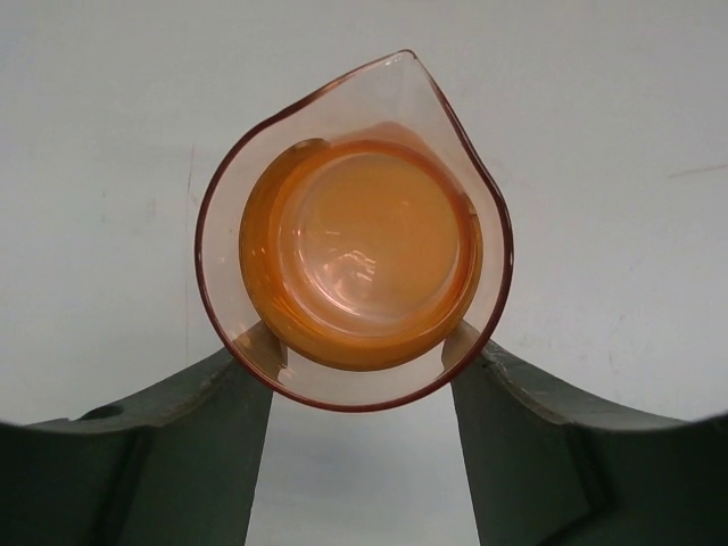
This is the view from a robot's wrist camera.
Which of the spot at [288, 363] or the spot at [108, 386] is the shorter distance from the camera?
the spot at [288, 363]
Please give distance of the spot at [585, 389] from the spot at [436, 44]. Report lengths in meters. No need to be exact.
roughly 0.19 m
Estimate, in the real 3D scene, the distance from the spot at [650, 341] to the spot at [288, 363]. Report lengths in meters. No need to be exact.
roughly 0.20 m
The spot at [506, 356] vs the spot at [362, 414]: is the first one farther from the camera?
no
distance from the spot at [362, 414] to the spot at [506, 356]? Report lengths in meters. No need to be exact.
roughly 0.14 m
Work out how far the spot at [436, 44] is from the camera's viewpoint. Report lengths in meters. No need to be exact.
roughly 0.21 m
